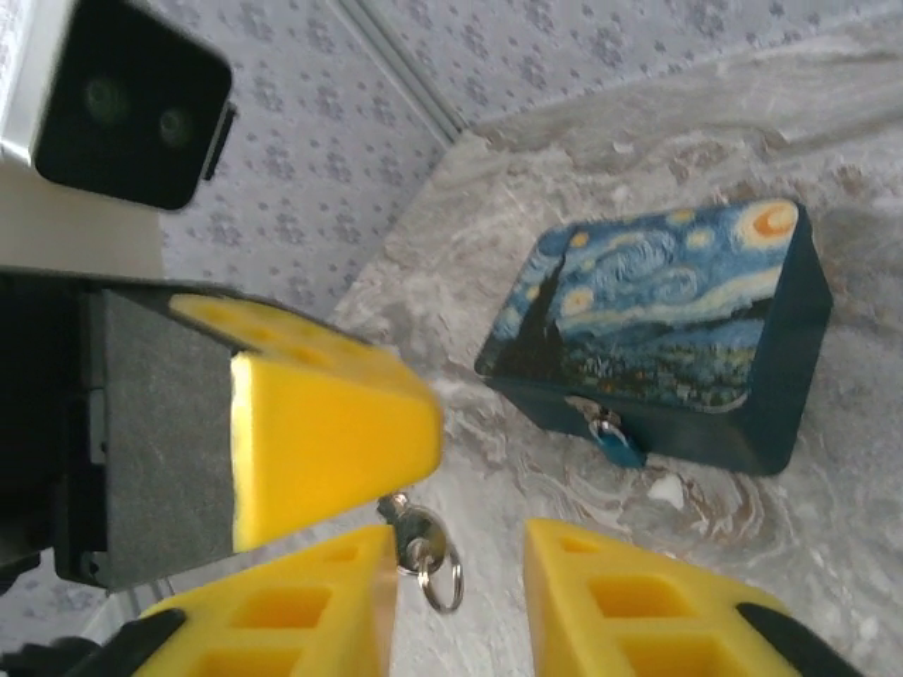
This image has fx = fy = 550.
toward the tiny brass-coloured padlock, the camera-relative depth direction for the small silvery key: farther
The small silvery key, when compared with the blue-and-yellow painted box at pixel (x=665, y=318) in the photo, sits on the left.
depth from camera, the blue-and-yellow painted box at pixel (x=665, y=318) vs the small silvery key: farther
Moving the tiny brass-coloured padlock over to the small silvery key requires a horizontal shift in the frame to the left.
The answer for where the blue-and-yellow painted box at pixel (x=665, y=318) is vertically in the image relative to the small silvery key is up.
